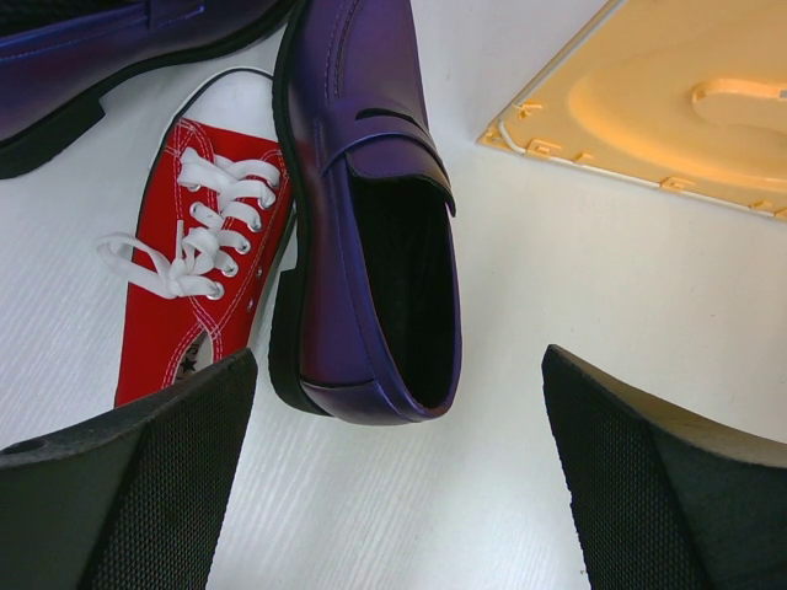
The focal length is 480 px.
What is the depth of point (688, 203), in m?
0.419
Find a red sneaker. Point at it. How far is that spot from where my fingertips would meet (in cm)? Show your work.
Where the fingertips would meet: at (395, 357), depth ≈ 14.9 cm
Red sneaker: at (198, 245), depth ≈ 23.0 cm
Forward = object depth − fingertip depth = 23.0 − 14.9 = 8.1 cm
Right of the fingertips ≈ -9.5 cm
Down from the fingertips ≈ -4.3 cm
Straight-line distance = √(forward² + right² + down²) = √(8.1² + (-9.5)² + (-4.3)²) = 13.2 cm
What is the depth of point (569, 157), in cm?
39.0
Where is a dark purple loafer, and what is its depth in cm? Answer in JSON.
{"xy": [367, 337], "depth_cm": 22.4}
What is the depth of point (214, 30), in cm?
30.2
